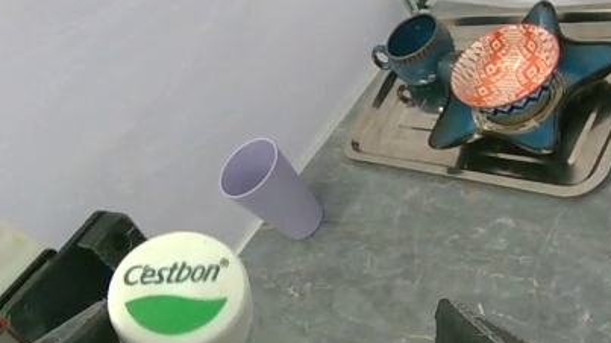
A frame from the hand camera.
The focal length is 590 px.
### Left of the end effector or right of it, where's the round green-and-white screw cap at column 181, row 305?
left

